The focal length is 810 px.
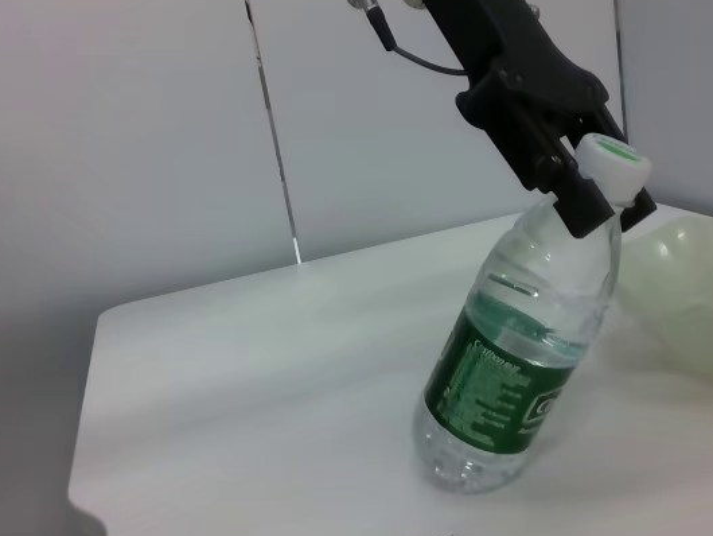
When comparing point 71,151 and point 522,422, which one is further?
point 71,151

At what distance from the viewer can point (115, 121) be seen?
82.4 centimetres

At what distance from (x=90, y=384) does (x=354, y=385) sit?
0.224 m

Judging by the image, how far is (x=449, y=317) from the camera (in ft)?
2.130

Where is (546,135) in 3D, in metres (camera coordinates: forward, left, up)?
(0.354, -0.083, 0.058)

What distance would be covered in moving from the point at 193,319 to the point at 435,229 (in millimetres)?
311

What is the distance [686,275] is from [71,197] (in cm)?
58.5

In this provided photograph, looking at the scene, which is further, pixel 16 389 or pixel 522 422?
pixel 16 389

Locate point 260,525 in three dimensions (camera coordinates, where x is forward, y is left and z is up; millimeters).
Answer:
(411, 48, -128)

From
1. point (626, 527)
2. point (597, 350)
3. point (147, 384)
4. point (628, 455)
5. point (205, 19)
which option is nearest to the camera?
point (626, 527)

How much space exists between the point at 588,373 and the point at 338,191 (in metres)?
0.446

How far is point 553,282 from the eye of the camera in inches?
13.96

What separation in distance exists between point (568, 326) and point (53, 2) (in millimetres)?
633

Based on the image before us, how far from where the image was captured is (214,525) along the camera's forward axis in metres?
0.420

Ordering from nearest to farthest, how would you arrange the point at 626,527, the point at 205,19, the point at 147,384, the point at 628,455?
the point at 626,527
the point at 628,455
the point at 147,384
the point at 205,19

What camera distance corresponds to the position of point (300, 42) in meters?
0.843

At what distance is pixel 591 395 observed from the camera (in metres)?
0.482

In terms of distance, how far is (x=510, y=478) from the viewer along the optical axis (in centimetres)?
41.1

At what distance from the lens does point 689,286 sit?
56.5cm

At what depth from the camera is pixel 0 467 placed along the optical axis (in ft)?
2.913

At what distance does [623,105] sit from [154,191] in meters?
0.530

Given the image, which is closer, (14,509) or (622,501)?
(622,501)

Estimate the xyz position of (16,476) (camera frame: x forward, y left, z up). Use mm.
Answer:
(894, 362, -222)
